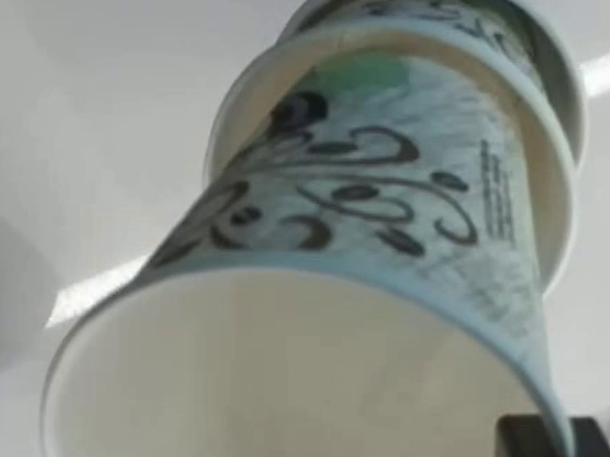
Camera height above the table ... 437 millimetres
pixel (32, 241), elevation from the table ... 0 millimetres
